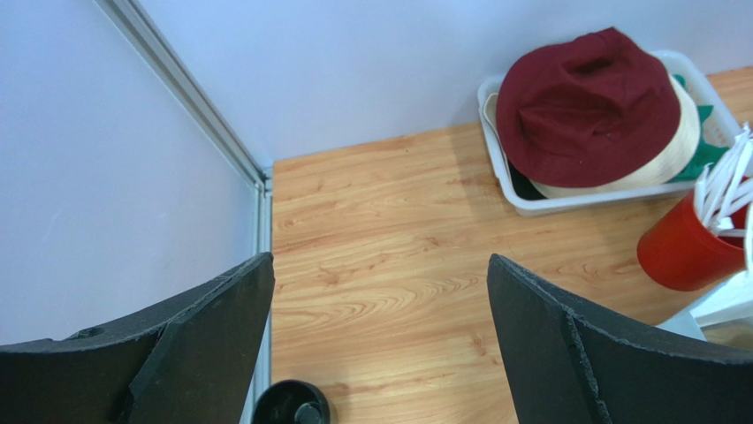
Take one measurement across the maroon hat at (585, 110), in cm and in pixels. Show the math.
Real span ≈ 19.7 cm
Opposite edges: (566, 43), (607, 183)
Apparent span = √((607 − 566)² + (183 − 43)²) = 146 px
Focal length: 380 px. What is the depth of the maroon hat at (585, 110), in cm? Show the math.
Depth = focal length × real span ÷ apparent span = 380 × 19.7 ÷ 146 = 51.3 cm
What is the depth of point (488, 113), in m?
0.60
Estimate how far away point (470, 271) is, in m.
0.62
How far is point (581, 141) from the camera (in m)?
0.51
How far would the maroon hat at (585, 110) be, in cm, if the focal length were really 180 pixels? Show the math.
Depth = focal length × real span ÷ apparent span = 180 × 19.7 ÷ 146 = 24.3 cm
